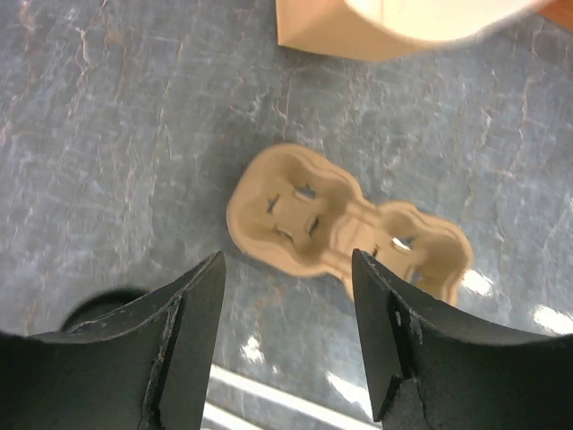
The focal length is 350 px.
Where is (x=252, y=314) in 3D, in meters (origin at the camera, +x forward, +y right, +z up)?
(0.331, -0.036, -0.093)

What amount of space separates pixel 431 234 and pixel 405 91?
156mm

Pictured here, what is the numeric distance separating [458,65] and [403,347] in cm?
38.2

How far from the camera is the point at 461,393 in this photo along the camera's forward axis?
0.187 ft

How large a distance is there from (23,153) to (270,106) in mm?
244

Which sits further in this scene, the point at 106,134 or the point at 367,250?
the point at 106,134

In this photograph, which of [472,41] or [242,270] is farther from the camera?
[472,41]

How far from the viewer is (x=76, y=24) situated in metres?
0.353

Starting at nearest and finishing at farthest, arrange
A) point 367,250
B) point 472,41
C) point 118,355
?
point 118,355, point 367,250, point 472,41

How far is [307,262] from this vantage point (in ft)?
0.989

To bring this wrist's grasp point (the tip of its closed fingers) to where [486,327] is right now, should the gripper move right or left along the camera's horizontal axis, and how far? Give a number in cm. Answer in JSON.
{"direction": "right", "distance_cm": 4.5}

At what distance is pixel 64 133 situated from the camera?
0.339m

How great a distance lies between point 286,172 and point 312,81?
10.8 centimetres

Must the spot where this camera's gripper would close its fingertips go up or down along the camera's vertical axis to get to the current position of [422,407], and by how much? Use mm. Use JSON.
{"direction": "down", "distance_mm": 21}

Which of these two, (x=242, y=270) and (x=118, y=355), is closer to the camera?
(x=118, y=355)

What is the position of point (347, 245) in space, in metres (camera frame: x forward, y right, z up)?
(0.299, 0.048, -0.024)

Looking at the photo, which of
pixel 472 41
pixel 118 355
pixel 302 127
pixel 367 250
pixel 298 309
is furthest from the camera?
pixel 472 41

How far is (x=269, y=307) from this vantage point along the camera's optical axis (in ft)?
1.091

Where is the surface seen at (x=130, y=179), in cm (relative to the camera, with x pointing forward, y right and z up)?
(33.8, -15.6, 3.5)

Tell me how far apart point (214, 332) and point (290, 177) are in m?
0.222

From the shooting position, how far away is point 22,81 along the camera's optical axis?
0.343 meters

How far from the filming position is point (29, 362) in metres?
0.043

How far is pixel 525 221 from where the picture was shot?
1.176 ft

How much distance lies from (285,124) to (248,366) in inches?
9.33

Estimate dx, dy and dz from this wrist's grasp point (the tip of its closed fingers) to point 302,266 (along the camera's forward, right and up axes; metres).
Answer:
(0.147, 0.011, -0.024)

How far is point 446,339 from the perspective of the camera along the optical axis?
0.205ft

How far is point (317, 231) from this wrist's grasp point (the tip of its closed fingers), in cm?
18.5
